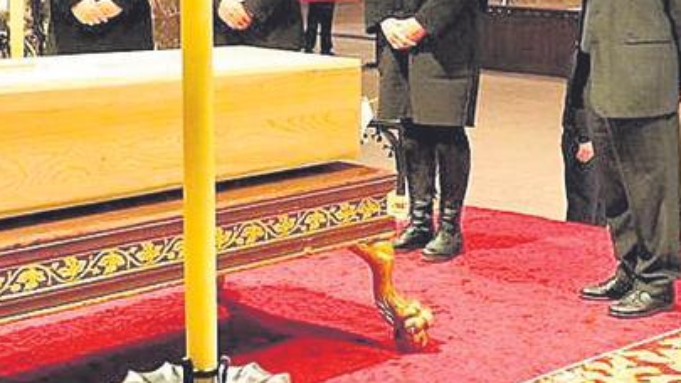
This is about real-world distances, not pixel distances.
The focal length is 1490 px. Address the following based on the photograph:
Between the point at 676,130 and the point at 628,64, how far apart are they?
0.29 metres

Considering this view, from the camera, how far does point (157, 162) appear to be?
12.9ft

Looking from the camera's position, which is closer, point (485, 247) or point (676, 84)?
point (676, 84)

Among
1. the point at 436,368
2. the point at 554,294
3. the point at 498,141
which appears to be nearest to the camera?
the point at 436,368

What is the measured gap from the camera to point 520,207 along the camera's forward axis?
6929mm

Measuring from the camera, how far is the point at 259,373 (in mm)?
1949

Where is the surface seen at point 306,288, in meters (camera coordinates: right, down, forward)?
(-0.12, 0.34, 5.24)

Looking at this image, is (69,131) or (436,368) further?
(436,368)

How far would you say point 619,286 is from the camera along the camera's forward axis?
5.09 metres

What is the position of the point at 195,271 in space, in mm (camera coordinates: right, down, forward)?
(-167, 92, 1726)

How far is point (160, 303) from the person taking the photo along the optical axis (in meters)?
5.07

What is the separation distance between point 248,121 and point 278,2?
1655 millimetres

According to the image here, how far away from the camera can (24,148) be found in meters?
3.59

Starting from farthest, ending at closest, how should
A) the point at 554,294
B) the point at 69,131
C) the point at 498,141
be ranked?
the point at 498,141, the point at 554,294, the point at 69,131

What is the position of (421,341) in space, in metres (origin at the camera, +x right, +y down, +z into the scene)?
(0.24, 0.45, 4.49)

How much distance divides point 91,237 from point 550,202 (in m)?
3.77

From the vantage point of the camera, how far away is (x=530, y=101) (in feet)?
34.8

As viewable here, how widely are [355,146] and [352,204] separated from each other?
235mm

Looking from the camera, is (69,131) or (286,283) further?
(286,283)

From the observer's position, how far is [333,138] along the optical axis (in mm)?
4424

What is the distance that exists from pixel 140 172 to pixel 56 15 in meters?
1.95

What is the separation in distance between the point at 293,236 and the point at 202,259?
8.00 ft

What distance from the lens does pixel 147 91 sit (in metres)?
3.83
